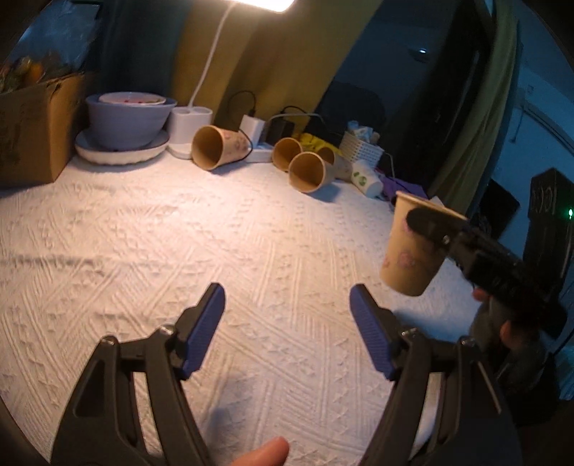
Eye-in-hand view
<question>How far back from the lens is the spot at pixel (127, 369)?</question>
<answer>2.2 inches.</answer>
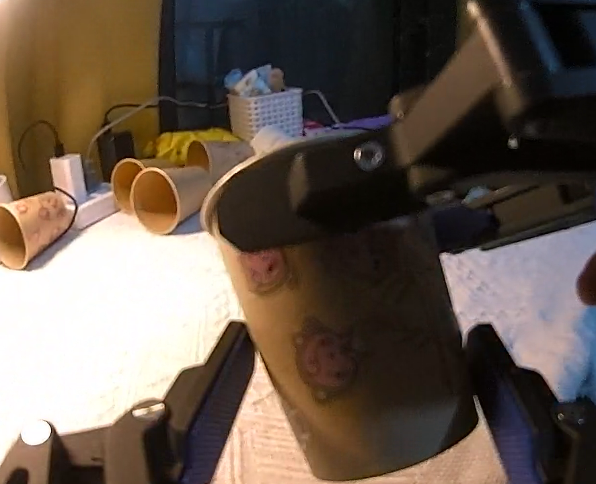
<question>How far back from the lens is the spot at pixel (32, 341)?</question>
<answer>10.5 inches.</answer>
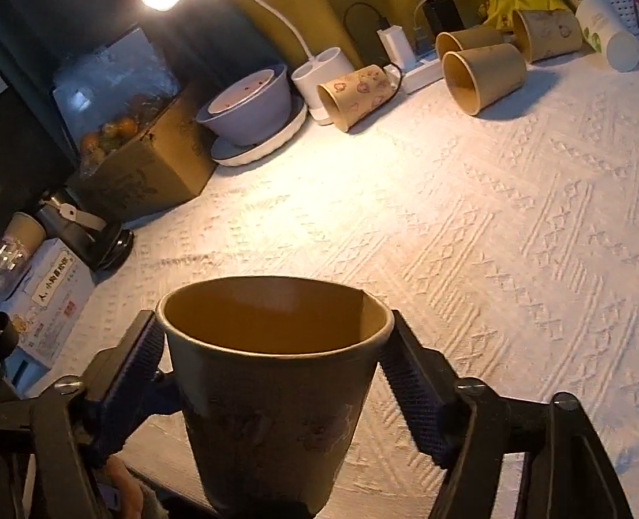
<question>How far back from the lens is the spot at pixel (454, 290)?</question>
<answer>9.3 inches.</answer>
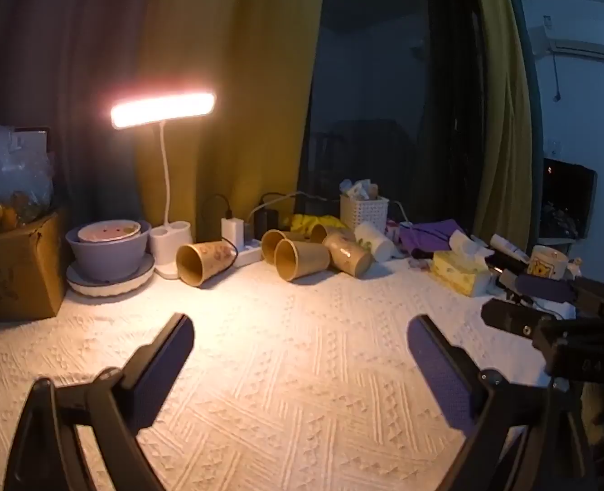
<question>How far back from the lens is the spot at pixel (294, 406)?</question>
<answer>9.1 inches.</answer>
